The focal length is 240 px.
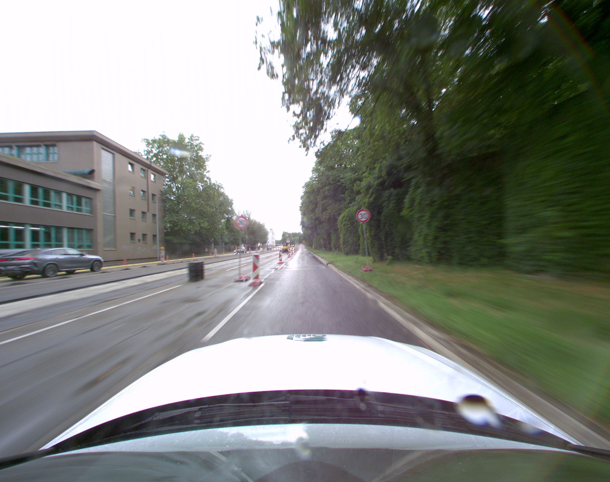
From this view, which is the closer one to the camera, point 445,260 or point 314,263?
point 445,260

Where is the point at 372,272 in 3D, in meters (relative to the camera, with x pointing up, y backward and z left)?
(-1.32, -10.33, -2.90)

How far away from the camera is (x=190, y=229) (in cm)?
4661

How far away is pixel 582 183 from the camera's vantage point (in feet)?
17.2

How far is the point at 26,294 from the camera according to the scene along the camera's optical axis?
8.28m

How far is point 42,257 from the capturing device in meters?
13.2

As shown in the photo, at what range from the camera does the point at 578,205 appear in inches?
211

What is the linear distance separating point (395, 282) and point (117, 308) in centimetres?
804

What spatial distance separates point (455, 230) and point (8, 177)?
35557 millimetres

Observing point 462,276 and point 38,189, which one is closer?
point 462,276

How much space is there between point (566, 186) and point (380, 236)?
9.28m

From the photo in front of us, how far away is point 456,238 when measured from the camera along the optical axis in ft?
30.9

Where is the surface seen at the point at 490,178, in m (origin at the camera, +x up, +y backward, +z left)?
(2.19, -8.60, -6.58)

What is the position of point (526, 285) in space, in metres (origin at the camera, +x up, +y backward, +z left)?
(-0.96, -5.32, -4.85)

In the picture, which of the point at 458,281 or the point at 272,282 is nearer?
the point at 458,281

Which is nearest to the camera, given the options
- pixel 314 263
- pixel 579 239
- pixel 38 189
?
pixel 579 239

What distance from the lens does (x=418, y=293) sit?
5618 mm

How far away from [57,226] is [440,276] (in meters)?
36.3

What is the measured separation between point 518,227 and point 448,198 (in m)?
3.01

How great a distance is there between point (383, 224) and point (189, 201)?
1630 inches

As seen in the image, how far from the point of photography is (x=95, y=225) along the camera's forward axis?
3086 cm

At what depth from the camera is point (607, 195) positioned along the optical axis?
4943 millimetres

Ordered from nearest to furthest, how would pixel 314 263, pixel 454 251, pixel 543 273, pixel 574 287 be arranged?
pixel 574 287 < pixel 543 273 < pixel 454 251 < pixel 314 263
